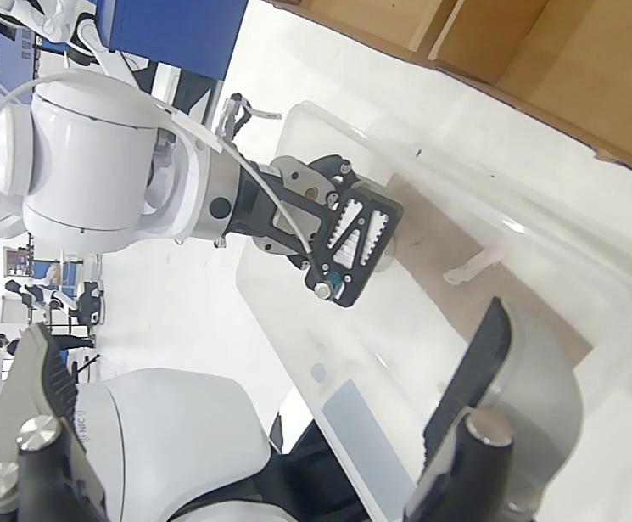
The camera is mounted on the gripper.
depth of the point at (93, 307): 329.8 cm
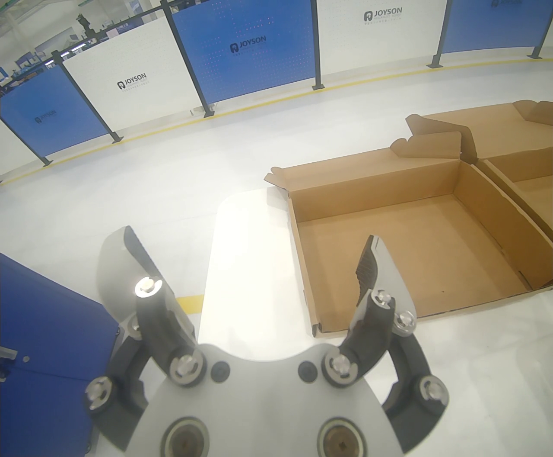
depth of the partition panels @ (259, 57): 233.3 cm
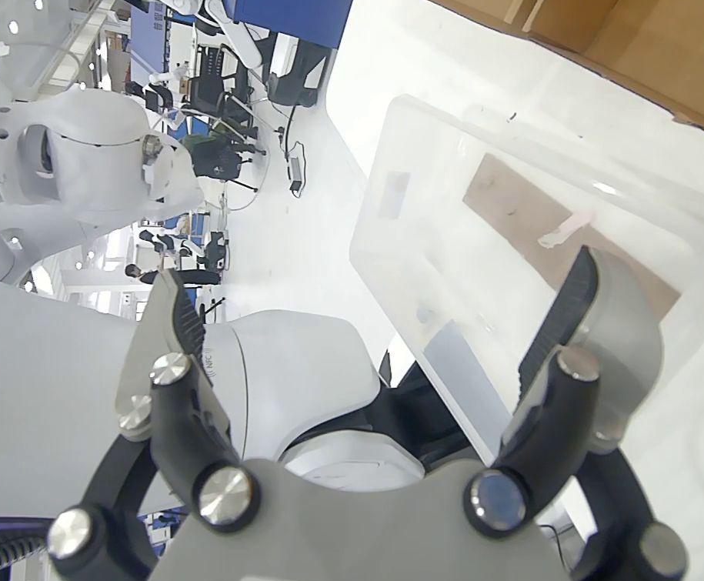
depth of the point at (677, 407): 24.3 cm
